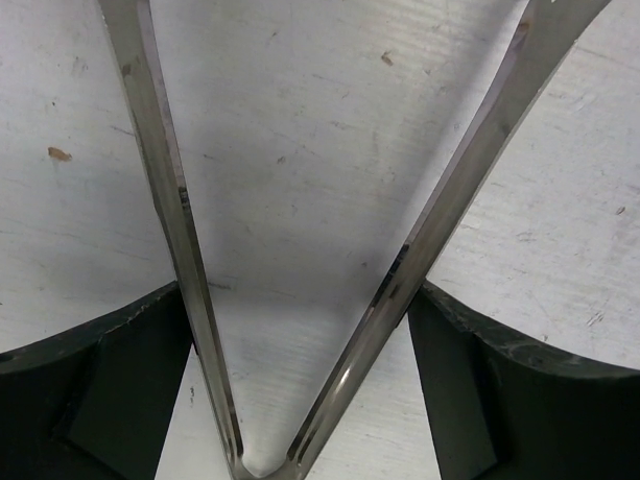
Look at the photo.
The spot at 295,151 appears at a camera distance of 12.9 centimeters.
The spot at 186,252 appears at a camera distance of 14.3 centimeters.
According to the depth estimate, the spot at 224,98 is 12.1 centimeters from the camera.
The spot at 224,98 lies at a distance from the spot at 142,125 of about 2.7 centimeters.
